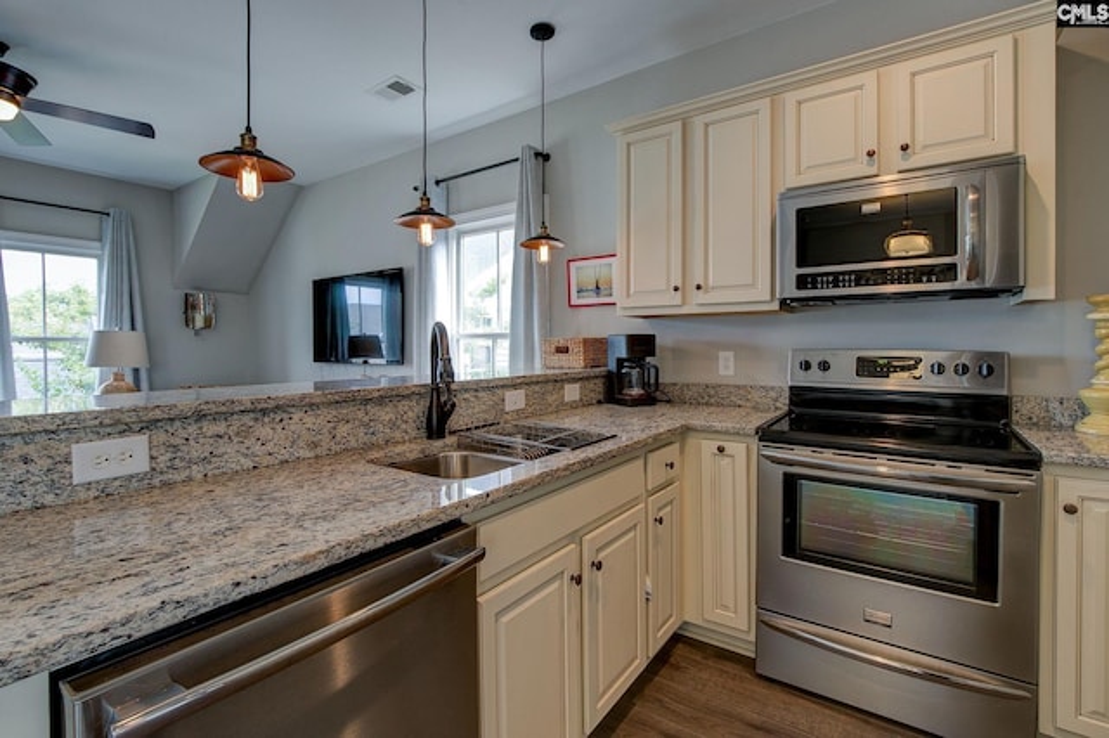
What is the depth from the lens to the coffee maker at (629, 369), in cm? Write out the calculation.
Edge pixels: (632, 333), (632, 405)
Real size across the line of sight ≈ 37.4 cm
Size in pixels = 405 − 333 = 72 px
Focal length ≈ 520 px
Distance from the camera = focal length × real size / size in pixels = 520 × 37.4 / 72 = 270.1 cm
